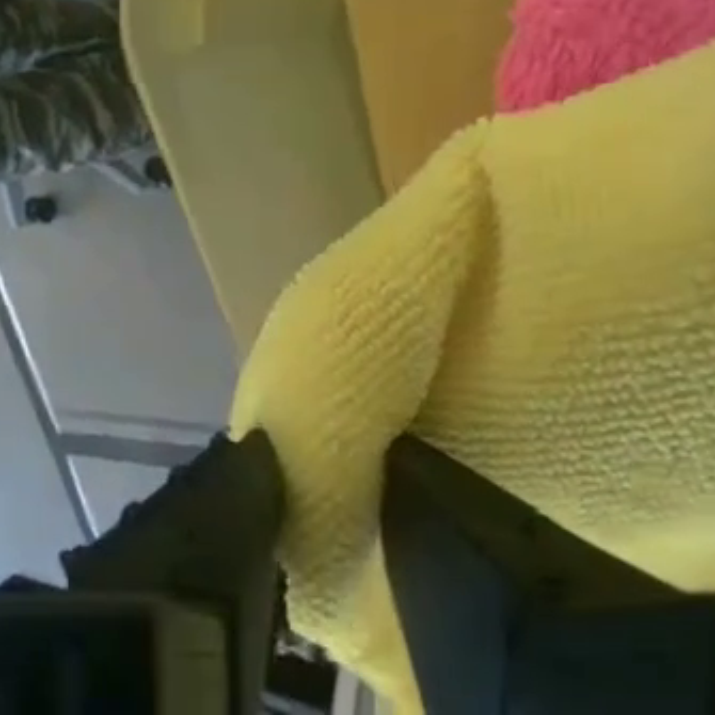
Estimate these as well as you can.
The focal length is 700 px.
The camera is separated from the yellow towel @ <684, 310> by 9.1 cm.
To line the gripper up with the yellow towel @ <684, 310>, it should move 4.6 cm to the right and 2.7 cm up.
